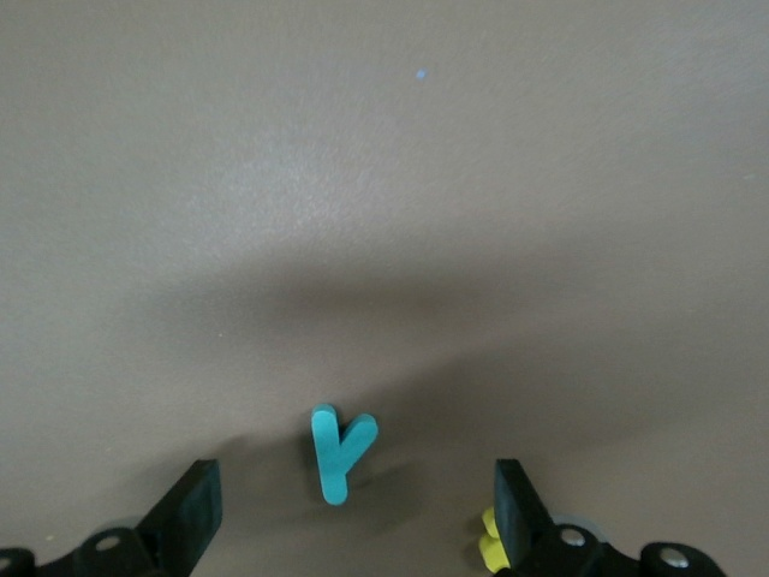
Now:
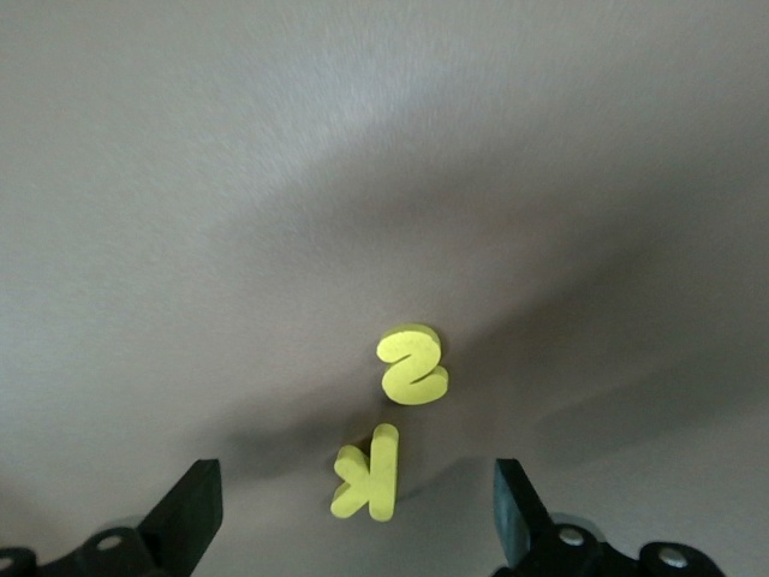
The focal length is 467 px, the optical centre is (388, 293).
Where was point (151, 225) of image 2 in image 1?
[312, 392]
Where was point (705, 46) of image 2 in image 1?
[733, 351]
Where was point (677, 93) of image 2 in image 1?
[713, 376]
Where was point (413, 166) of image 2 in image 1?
[536, 389]
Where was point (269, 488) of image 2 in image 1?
out of view
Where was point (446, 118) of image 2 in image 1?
[567, 360]
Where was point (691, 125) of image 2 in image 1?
[719, 398]
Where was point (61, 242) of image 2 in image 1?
[221, 390]
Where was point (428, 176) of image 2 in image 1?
[545, 398]
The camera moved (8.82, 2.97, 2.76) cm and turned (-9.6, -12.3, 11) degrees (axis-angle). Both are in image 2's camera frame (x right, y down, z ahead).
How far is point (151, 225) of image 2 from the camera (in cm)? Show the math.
Match in image 1: (312, 392)
Lens distortion: small
Without the rotation = (312, 392) rotated by (9.6, 12.3, -11) degrees = (425, 315)
Parallax in x = 425 - 151 = 274 px
Pixels from centre = 425 - 388 = 37 px
Depth = (focal length * move right - pixels from centre * move ahead) / parallax = (467 * 8.82 - 37 * 2.76) / 274 = (4118.94 - 102.12) / 274 = 4016.82 / 274 = 14.7 cm
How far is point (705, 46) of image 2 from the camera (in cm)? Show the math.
Match in image 1: (733, 351)
Lens distortion: small
Without the rotation = (733, 351) rotated by (9.6, 12.3, -11) degrees = (921, 184)
Parallax in x = 921 - 705 = 216 px
Pixels from centre = 921 - 388 = 533 px
Depth = (focal length * move right - pixels from centre * move ahead) / parallax = (467 * 8.82 - 533 * 2.76) / 216 = (4118.94 - 1471.08) / 216 = 2647.86 / 216 = 12.3 cm
